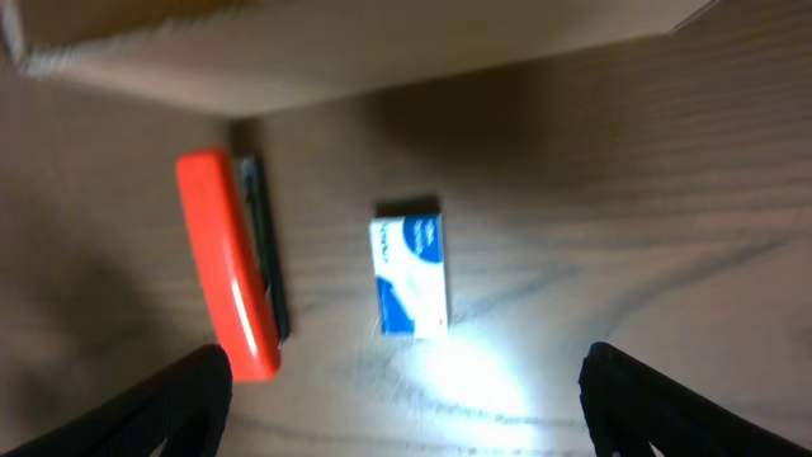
A person stands in front of the camera, facing it. Which of their hands, right or left, is farther from the red stapler at [227, 260]?
[A] left
[B] right
A
Gripper's leading side when heading for the red stapler at [227, 260], camera view: right or left?
[A] right
[B] left
B
